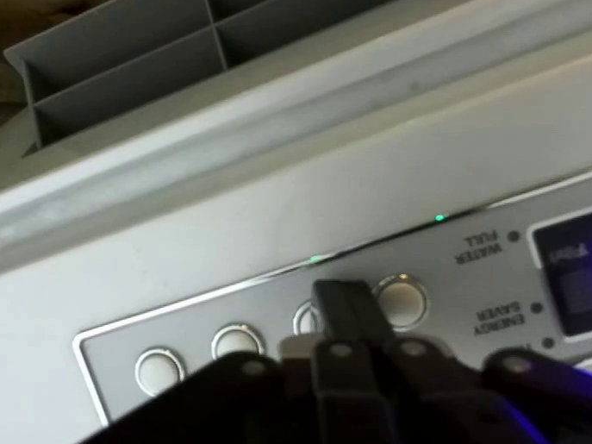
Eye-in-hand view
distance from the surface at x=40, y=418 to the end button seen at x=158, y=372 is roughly 46 mm
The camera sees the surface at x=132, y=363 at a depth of 192 mm.
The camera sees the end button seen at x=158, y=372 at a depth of 191 mm.
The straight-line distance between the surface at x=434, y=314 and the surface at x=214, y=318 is 63 mm.
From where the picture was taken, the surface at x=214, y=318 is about 187 mm away.
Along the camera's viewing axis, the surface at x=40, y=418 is 199 mm out.
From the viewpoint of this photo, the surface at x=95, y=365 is 194 mm away.
